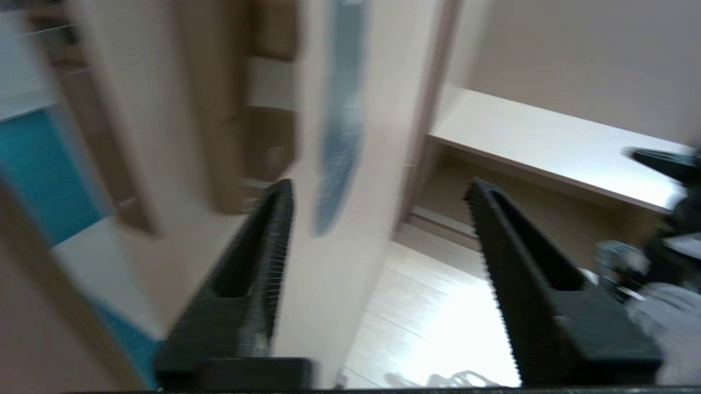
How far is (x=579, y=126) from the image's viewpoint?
4.143 ft

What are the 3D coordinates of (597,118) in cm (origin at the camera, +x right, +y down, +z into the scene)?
(90.1, -29.7, 128.7)

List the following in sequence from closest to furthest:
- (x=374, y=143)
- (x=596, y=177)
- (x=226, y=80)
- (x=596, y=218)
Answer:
(x=226, y=80) → (x=374, y=143) → (x=596, y=177) → (x=596, y=218)

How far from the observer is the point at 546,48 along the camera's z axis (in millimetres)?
1268

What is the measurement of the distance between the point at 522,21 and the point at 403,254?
3.062 ft

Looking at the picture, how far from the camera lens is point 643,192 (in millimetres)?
982

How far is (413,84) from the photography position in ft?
2.73

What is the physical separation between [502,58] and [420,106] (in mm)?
588

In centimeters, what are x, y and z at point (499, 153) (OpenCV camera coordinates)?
(45.2, -14.1, 107.8)

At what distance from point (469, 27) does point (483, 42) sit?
351 millimetres

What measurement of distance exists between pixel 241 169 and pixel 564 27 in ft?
4.65

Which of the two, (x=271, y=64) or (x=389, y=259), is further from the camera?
(x=389, y=259)

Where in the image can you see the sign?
[340,120]

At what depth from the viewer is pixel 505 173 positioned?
1475mm

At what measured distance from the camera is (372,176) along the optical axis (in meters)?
0.73

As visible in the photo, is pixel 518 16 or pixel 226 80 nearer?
pixel 226 80

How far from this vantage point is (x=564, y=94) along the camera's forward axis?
1309 mm

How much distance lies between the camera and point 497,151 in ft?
3.59
